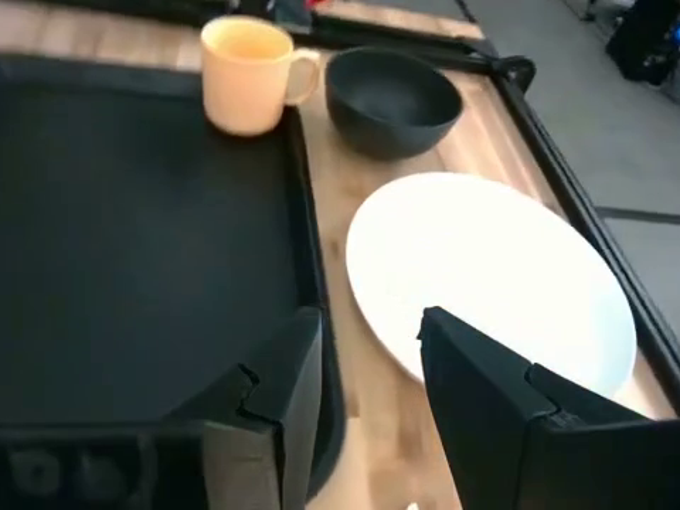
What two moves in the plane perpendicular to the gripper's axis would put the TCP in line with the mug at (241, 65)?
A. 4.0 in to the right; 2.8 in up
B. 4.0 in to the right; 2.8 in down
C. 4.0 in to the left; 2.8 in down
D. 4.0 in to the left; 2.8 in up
D. 4.0 in to the left; 2.8 in up
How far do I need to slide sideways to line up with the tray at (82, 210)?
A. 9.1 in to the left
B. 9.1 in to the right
A. 9.1 in to the left
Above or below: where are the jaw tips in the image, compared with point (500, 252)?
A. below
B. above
A. below
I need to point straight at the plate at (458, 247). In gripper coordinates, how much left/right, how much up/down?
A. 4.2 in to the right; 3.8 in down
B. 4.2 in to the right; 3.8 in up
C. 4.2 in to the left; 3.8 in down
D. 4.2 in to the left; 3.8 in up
A. 4.2 in to the right; 3.8 in down
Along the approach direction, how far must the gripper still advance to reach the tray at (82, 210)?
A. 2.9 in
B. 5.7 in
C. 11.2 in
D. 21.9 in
C. 11.2 in
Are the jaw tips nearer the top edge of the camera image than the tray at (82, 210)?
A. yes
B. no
B. no
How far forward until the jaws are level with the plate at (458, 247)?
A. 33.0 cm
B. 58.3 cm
A. 33.0 cm
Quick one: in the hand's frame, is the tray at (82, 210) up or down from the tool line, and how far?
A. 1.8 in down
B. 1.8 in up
A. 1.8 in down
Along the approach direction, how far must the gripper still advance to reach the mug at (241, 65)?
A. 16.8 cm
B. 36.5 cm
B. 36.5 cm
